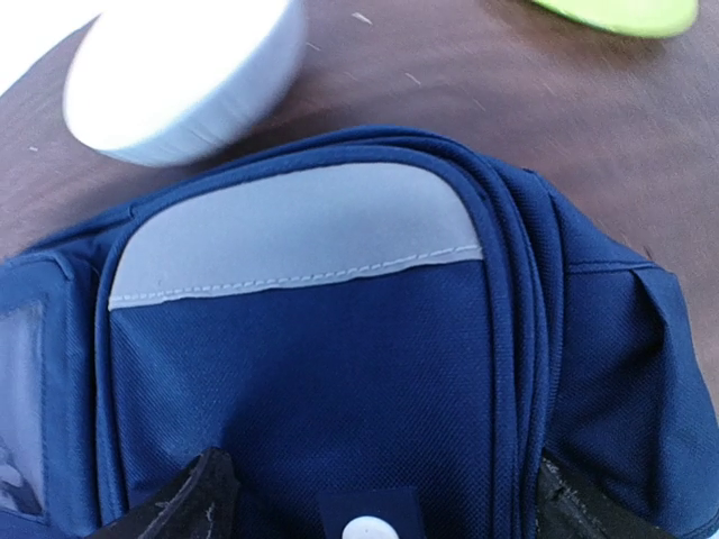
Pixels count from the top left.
What distance separates the spot at (148, 492) from the camera (cm)? Roughly is fine.
=> 8 centimetres.
For the spot at (202, 478) and the spot at (299, 97), which is farther from the camera?
=> The spot at (299, 97).
Nearer to camera: the spot at (49, 108), or the spot at (469, 282)?
=> The spot at (469, 282).
Estimate how far the spot at (299, 97) lies from the spot at (506, 466) in the physical scene. (Unit: cm) Roughly is fine.
=> 19 centimetres.
Please tell me the depth of the spot at (664, 62) as seen from the camera. (Unit: cm) Roughly is fine.
=> 15 centimetres.
Give me the depth of the spot at (506, 466). (Unit: cm) Roughly is fine.
=> 7 centimetres.
